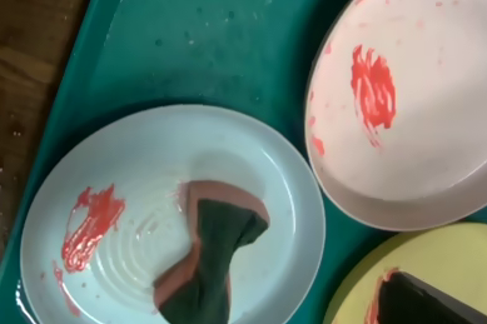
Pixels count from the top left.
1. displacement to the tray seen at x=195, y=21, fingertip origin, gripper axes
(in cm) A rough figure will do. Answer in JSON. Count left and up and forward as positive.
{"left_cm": -1, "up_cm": 3, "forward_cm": 17}
